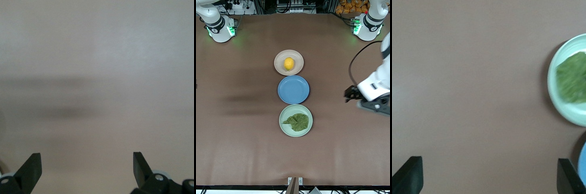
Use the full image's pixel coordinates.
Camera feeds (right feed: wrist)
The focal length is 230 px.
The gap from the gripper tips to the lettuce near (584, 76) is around 15.4 inches.
